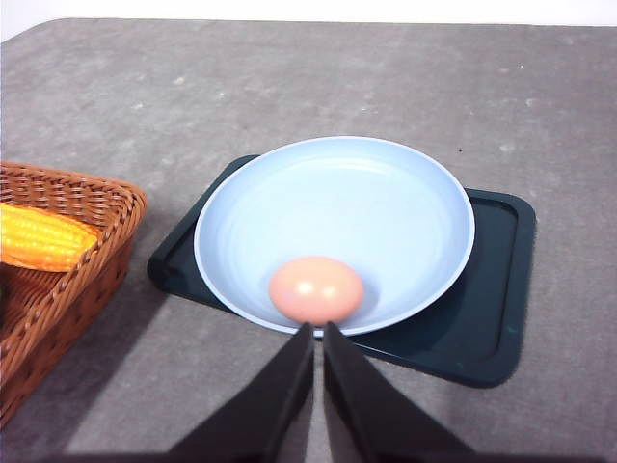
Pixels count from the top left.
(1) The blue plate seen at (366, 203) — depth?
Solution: roughly 35.3 cm
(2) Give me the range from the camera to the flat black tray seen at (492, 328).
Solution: roughly 26.9 cm
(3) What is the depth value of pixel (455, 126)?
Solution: roughly 43.1 cm
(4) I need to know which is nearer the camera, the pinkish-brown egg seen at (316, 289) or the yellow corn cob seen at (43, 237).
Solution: the pinkish-brown egg
